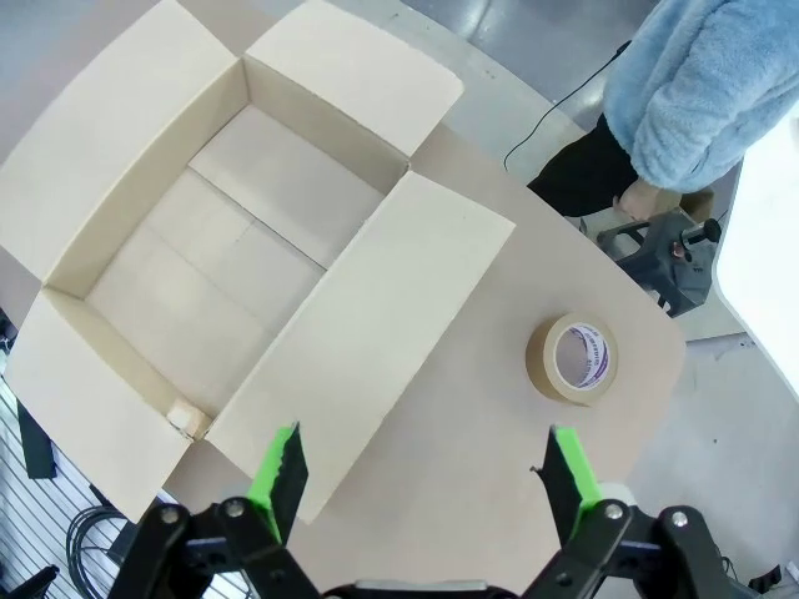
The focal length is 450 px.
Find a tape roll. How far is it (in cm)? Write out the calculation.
Pixel: (572, 355)
Endpoints: (571, 313), (571, 402)
Size in the image = 402 - 313 = 89 px
Actual size ≈ 10.8 cm
Depth = focal length · actual size / size in the image = 450 · 10.8 / 89 = 54.6 cm
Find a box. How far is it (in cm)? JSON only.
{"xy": [245, 258], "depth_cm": 51.2}
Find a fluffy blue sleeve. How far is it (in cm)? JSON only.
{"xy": [733, 63], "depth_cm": 41.0}
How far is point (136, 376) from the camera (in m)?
0.406
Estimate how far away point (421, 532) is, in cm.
49.5
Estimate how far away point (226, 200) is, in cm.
51.8
